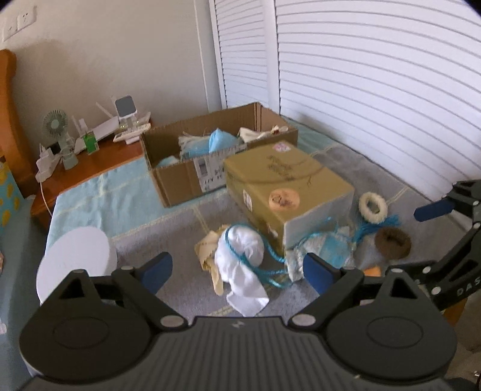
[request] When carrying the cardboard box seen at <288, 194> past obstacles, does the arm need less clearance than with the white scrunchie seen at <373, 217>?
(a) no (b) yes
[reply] a
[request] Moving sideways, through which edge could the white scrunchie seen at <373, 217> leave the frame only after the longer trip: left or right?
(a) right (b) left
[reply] b
